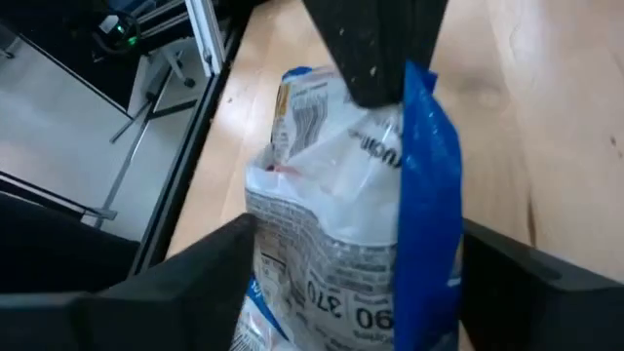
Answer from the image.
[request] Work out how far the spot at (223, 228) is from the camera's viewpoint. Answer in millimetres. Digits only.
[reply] 90
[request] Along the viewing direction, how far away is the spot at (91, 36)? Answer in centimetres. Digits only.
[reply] 39.5
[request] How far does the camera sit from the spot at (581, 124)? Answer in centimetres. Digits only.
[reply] 14.0
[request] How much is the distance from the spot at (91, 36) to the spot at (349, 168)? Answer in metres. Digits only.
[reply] 0.464
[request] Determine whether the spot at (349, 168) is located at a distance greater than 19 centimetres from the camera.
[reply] no
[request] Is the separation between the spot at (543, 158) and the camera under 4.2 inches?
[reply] no
